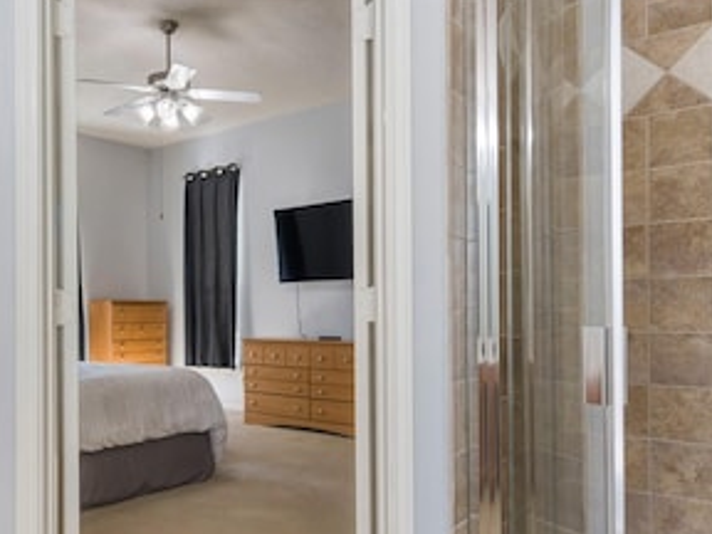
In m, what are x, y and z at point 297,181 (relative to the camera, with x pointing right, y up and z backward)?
(-0.58, 0.75, -6.09)

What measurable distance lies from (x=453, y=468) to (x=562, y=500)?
280 millimetres

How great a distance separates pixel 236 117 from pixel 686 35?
4423mm

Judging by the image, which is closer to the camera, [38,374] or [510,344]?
[38,374]

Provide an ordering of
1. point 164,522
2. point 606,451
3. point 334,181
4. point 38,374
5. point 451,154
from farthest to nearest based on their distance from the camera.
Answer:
point 334,181
point 164,522
point 451,154
point 38,374
point 606,451

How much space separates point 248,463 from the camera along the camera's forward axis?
14.1ft

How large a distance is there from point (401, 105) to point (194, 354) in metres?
5.41

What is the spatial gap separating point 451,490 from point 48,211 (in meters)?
1.13

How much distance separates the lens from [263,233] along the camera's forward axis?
629 centimetres

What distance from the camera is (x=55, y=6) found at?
1.56 m

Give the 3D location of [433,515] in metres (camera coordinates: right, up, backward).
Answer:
(0.17, -0.58, -1.55)

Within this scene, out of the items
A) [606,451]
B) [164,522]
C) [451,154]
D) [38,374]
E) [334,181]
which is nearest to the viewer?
[606,451]

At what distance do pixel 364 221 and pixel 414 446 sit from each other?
1.82ft

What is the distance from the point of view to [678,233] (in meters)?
2.27

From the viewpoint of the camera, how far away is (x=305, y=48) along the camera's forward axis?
457cm

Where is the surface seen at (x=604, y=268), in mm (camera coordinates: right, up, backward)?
(356, -8, -1070)

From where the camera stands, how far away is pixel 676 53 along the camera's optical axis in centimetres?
233

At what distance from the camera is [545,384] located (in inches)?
57.4

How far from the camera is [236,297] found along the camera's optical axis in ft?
20.8

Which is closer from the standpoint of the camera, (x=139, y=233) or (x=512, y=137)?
(x=512, y=137)

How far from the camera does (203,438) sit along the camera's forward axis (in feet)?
12.5

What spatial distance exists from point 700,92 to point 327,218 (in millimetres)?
3719

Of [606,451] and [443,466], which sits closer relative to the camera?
[606,451]
